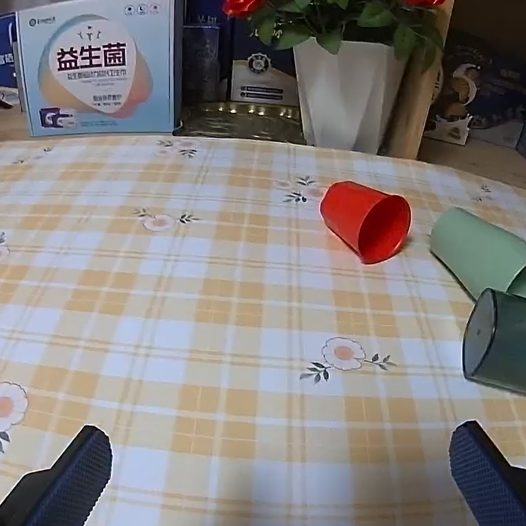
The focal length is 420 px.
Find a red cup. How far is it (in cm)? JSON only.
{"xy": [358, 208], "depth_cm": 35.2}
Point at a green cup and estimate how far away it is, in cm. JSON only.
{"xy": [487, 257], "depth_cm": 32.1}
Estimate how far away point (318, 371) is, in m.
0.287
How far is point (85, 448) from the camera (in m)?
0.093
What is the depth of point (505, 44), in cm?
69.2
